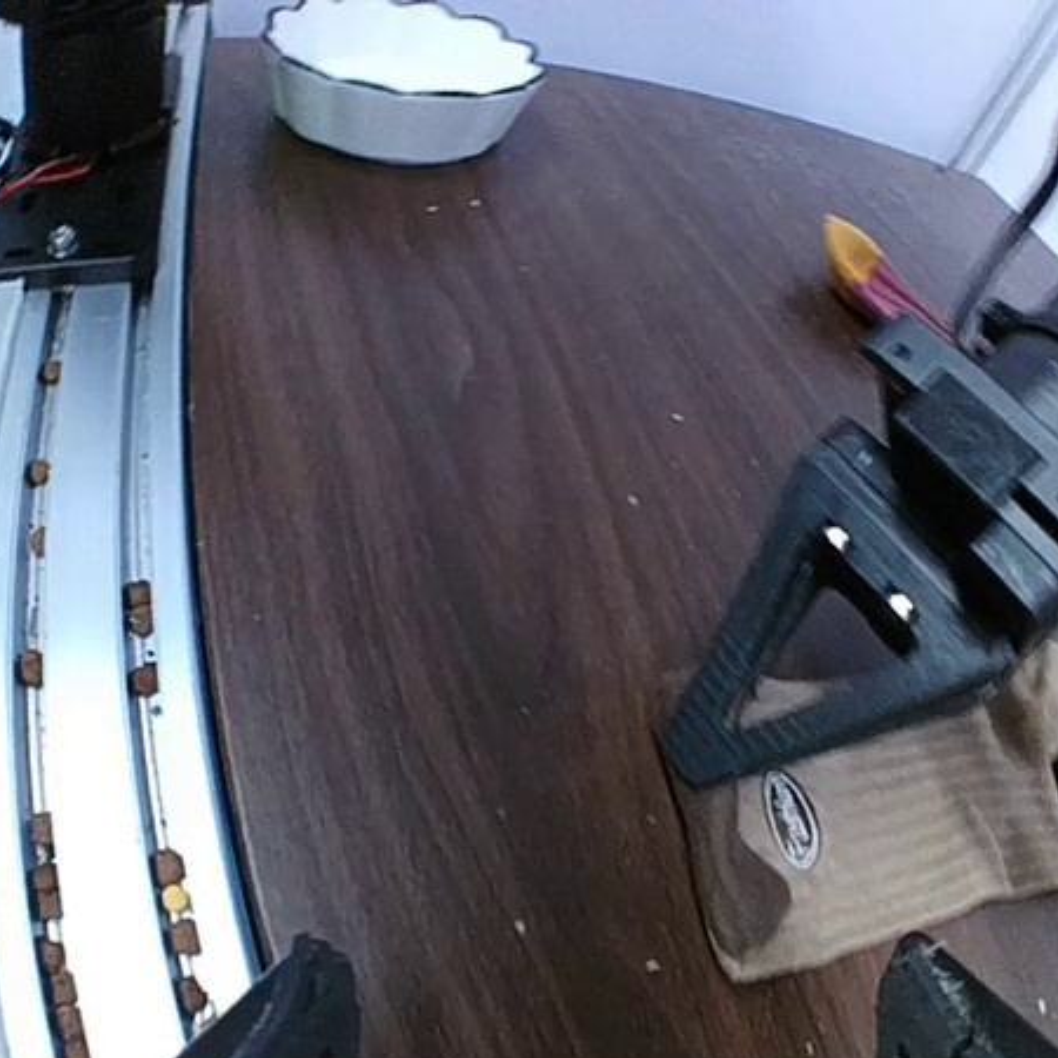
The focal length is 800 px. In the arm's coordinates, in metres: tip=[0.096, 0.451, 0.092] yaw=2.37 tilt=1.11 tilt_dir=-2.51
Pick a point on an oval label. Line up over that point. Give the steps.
Oval label: pixel (791, 812)
Where the gripper would land: (495, 1028)
Error right in the image ≈ 0.080 m
Error up in the image ≈ 0.060 m
Image right, in the arm's axes = (cos(yaw), sin(yaw)) = (cos(2.37), sin(2.37)) = (-0.717, 0.697)
Image up, in the arm's axes = (-sin(yaw), cos(yaw)) = (-0.697, -0.717)
Move = error right × image right + error up × image up = 0.080 × (-0.717, 0.697) + 0.060 × (-0.697, -0.717) = (-0.099, 0.013) m
Target = tip + move = (0.096, 0.451) + (-0.099, 0.013) = (-0.003, 0.464) m
Length of the move = √((-0.099)² + 0.013²) = 0.100 m
Already lined up (within 0.02 m)? 0.100 ≥ 0.02, so no
